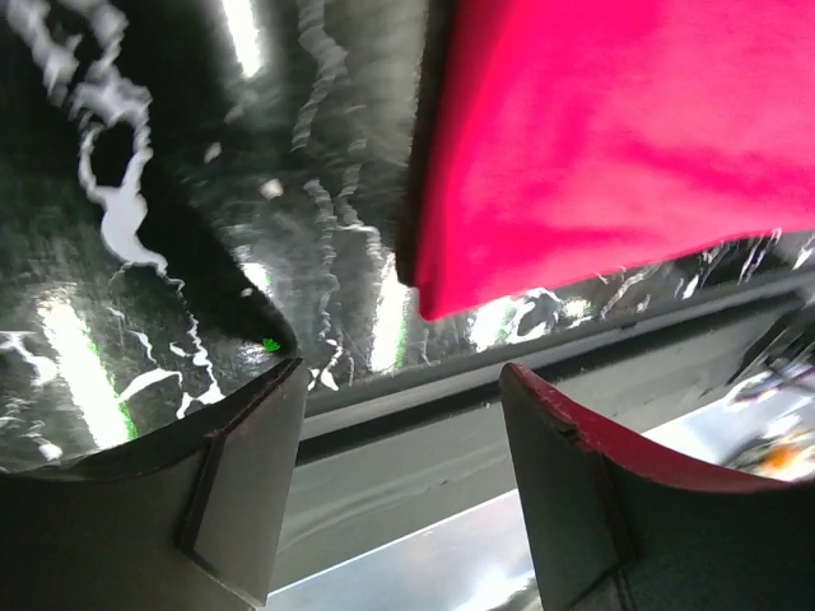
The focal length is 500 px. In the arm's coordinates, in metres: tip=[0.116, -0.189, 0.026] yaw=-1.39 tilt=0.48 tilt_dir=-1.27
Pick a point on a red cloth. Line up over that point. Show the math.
Red cloth: pixel (613, 134)
Where the gripper would land: (376, 330)
Offset right in the image ≈ 0.067 m
Offset up in the image ≈ 0.059 m
Image right, in the arm's axes = (cos(yaw), sin(yaw)) = (cos(-1.39), sin(-1.39)) = (0.180, -0.984)
Image up, in the arm's axes = (-sin(yaw), cos(yaw)) = (0.984, 0.180)
Move = offset right × image right + offset up × image up = 0.067 × (0.180, -0.984) + 0.059 × (0.984, 0.180) = (0.070, -0.055) m
Goal = tip + move = (0.116, -0.189) + (0.070, -0.055) = (0.186, -0.244) m
Distance to move = √(0.070² + (-0.055)²) = 0.089 m
Lined up before moving (within 0.02 m)? 0.089 ≥ 0.02, so no
